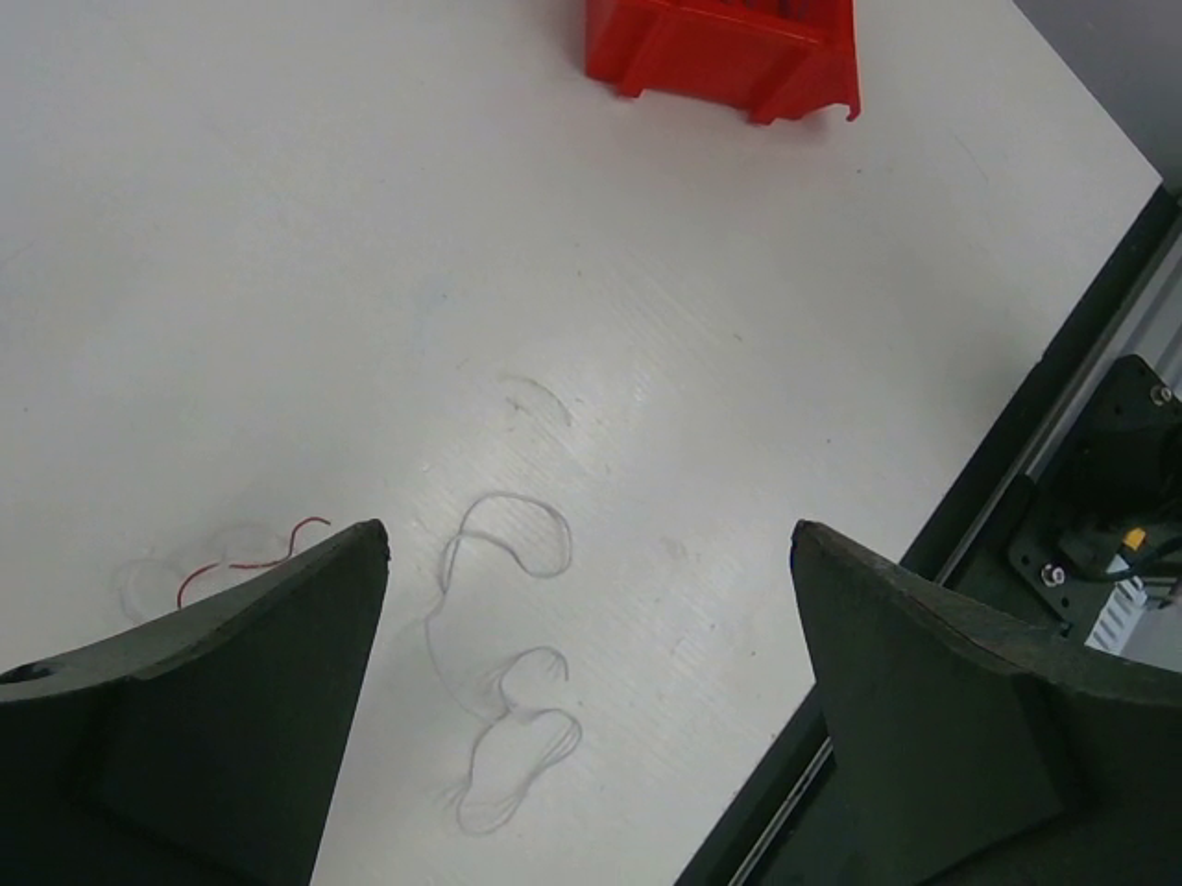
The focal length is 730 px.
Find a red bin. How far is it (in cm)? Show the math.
Pixel: (772, 59)
Edge pixels: (586, 61), (856, 61)
Apparent span = 856 - 586 = 270 px
True span ≈ 15.0 cm
Depth = focal length × true span / apparent span = 730 × 15.0 / 270 = 40.6 cm
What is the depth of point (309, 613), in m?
0.109
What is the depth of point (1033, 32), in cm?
54.3
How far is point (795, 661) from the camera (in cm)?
41.2
